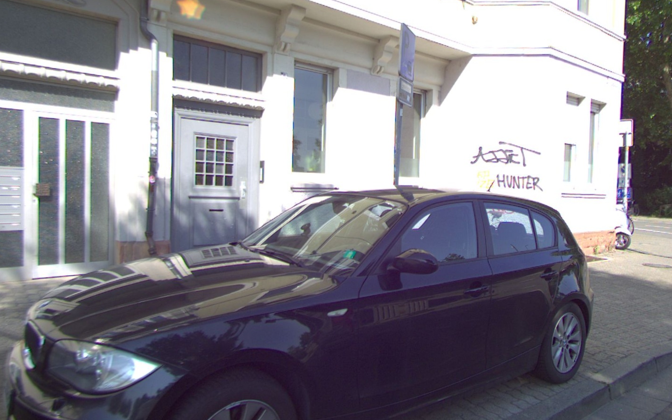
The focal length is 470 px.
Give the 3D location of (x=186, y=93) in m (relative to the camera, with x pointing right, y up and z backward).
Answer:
(-2.17, 1.64, -6.88)

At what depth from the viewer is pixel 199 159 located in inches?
285

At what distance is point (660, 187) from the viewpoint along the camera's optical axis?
32.9 m

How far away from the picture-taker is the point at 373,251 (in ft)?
13.4

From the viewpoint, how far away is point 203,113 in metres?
7.17

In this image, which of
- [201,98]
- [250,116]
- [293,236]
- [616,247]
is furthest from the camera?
[616,247]

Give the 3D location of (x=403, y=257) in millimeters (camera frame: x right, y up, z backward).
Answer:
(643, -437, -4432)

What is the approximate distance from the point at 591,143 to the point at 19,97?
10.6 m

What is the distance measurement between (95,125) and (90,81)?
550mm

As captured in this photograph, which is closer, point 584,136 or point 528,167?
point 528,167

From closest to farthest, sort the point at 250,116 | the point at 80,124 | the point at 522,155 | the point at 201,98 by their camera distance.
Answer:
the point at 80,124 → the point at 201,98 → the point at 250,116 → the point at 522,155

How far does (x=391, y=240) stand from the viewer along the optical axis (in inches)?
156

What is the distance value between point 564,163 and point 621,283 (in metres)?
2.99

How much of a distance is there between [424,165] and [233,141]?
4.44m

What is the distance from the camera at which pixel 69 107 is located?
6.13 meters

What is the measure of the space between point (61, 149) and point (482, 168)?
7.37m

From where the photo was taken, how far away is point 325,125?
28.7ft

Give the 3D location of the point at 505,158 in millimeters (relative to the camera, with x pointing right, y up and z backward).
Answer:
(3445, 1004, -9372)

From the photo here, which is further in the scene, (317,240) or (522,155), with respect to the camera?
(522,155)

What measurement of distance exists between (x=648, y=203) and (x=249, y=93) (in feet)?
120

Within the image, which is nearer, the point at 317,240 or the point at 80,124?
the point at 317,240

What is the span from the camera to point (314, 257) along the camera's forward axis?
398cm

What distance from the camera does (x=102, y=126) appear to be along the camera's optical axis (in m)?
6.42
